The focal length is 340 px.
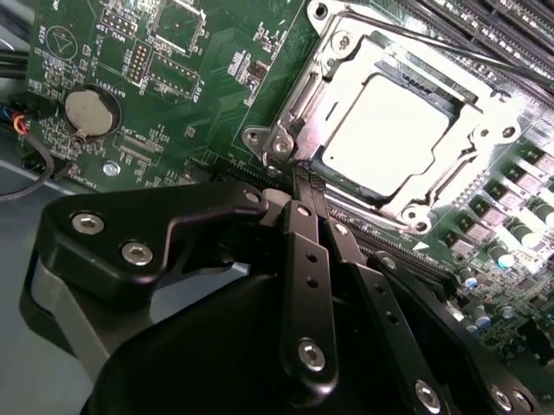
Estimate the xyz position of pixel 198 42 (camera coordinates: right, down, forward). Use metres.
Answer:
(-0.030, -0.064, 0.134)

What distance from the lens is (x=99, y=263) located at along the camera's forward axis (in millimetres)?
66

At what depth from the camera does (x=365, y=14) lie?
0.12 m

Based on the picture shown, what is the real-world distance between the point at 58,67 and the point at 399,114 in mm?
141

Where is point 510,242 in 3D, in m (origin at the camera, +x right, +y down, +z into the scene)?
(0.120, 0.019, 0.173)

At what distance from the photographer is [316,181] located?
150mm

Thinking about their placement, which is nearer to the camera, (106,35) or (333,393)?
(333,393)

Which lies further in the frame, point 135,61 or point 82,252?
point 135,61

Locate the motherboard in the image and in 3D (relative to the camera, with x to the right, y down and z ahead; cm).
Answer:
(216, 70), at (-2.4, -5.5, 13.9)

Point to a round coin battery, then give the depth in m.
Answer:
(91, 112), 0.143 m

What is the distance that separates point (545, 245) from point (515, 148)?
0.06m

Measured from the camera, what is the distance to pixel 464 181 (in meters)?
0.15

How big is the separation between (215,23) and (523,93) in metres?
0.13

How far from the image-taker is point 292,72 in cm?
13.8

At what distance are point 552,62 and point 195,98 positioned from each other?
0.14 meters

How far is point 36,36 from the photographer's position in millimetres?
135

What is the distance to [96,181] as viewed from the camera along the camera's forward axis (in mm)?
167

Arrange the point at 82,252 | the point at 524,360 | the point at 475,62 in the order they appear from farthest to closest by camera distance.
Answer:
the point at 524,360 → the point at 475,62 → the point at 82,252

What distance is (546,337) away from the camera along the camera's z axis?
0.19 m

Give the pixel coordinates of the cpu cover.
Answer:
[302,105]
